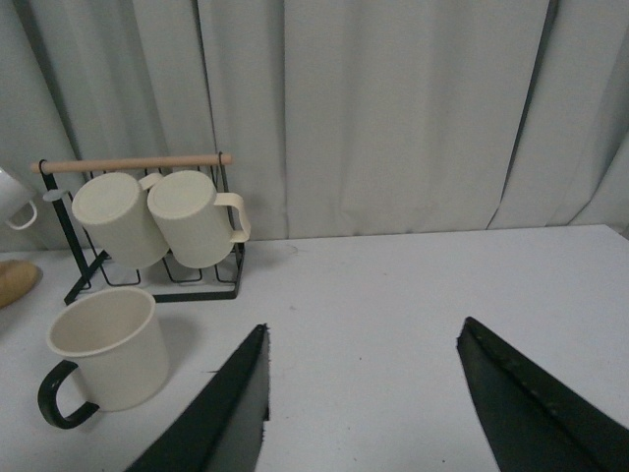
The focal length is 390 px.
Input: Camera-to-point (314, 60) range? Use mm. Format: JSON
Output: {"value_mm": 466}
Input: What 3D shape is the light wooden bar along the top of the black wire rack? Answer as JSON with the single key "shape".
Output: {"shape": "cylinder"}
Input: Report the depth value at the cup at (108, 348). Use mm. Format: JSON
Output: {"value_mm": 326}
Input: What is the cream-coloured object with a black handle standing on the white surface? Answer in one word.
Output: Mug
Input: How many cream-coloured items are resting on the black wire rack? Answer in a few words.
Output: Two items
Input: Is point (316, 383) out past 910 mm from the camera? Format: JSON
Output: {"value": false}
Input: In the actual world, the cup at (108, 348) is how far from point (314, 60)? Use mm. Format: JSON
Output: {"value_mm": 379}
